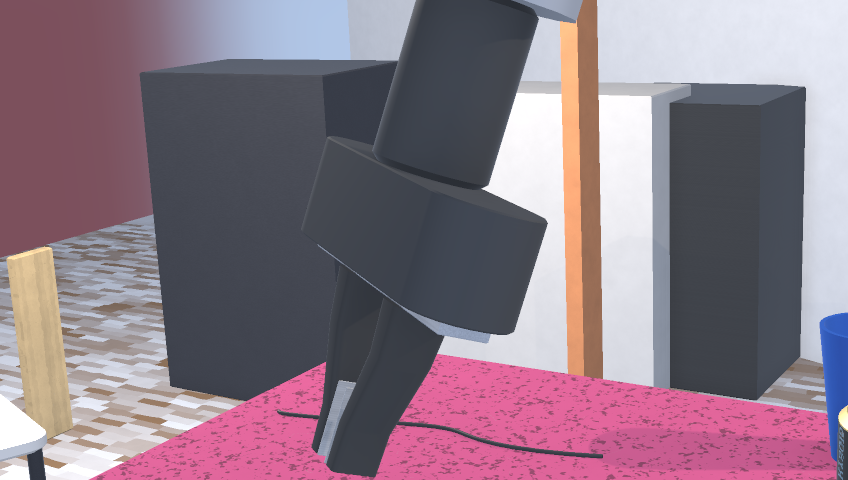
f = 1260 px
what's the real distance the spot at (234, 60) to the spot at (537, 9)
Around 348.3 centimetres.
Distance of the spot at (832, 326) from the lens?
Around 86.6 centimetres.
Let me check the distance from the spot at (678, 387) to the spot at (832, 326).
Around 284.2 centimetres.
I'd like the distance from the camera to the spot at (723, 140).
Around 341.3 centimetres.
